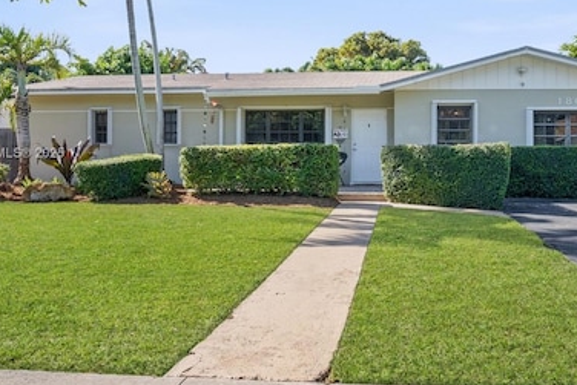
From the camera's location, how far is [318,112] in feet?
54.1

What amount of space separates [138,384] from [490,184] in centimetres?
957

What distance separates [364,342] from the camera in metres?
3.81

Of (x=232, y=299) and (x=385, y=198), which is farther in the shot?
(x=385, y=198)

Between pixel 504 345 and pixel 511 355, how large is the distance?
0.16m

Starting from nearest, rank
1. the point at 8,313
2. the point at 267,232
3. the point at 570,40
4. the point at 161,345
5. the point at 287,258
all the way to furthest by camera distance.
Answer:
1. the point at 161,345
2. the point at 8,313
3. the point at 287,258
4. the point at 267,232
5. the point at 570,40

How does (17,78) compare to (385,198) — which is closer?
(385,198)

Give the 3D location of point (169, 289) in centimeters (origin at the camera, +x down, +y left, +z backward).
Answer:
(90, 109, -528)

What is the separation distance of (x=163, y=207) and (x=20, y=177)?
587cm

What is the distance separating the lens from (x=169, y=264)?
6.26m

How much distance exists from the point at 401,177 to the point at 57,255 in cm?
743

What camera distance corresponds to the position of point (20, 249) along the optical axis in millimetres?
7341

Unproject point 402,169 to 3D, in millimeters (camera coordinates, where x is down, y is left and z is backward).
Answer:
(-531, -2644, -11885)

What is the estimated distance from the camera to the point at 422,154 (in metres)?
11.7

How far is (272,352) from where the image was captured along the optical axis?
3833mm

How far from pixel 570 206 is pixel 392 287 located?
8.43 meters

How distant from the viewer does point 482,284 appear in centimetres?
503

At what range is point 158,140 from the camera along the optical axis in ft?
54.4

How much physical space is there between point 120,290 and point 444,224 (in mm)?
5436

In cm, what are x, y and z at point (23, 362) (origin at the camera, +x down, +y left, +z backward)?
(108, 167, -376)

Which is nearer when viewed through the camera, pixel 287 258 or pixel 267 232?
pixel 287 258

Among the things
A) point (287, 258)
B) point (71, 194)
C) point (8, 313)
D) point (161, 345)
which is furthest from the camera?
point (71, 194)

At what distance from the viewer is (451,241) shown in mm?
7185
